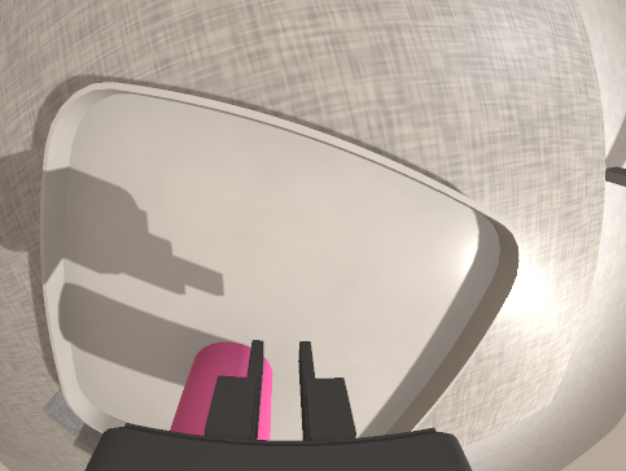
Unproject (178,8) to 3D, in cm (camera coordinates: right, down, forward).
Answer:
(-6.9, -12.6, 11.6)

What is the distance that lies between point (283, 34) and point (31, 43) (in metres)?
0.173

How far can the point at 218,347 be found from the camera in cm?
16.9

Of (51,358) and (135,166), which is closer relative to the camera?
(135,166)

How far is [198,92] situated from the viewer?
13.4 cm

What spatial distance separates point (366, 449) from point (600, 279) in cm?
186.3

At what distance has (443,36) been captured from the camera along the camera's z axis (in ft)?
0.440

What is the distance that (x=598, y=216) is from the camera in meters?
0.181

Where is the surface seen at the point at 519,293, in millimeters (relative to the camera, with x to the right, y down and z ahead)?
(164, 42, 192)

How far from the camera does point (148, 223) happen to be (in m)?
0.147

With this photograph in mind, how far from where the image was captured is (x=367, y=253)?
0.165 metres

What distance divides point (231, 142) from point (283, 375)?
153 millimetres

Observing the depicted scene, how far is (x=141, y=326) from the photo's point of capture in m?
0.166

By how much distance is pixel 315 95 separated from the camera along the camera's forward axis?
140 mm

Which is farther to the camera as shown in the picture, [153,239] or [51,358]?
[51,358]

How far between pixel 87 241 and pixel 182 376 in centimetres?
11.5

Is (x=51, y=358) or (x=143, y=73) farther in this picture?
(x=51, y=358)
